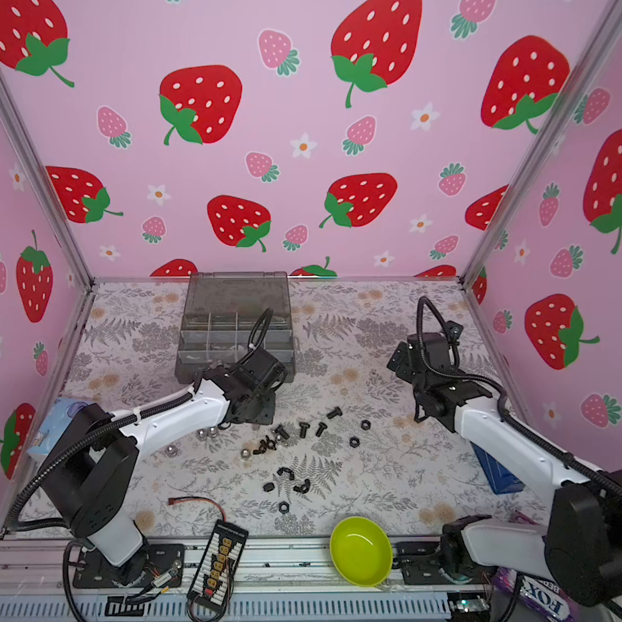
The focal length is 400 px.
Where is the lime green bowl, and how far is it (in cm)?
(361, 551), 76.6 cm
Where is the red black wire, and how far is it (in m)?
(170, 501), 0.830 m
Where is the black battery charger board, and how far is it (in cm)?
(220, 561), 73.8 cm
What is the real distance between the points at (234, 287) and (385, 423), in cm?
57.4
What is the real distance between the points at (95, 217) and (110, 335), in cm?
32.7
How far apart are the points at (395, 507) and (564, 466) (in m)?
0.424
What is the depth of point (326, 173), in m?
1.014
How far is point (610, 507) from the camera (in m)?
0.459
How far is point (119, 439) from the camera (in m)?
0.468
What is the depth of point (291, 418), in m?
0.947
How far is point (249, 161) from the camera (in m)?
0.983
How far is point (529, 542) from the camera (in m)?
0.516
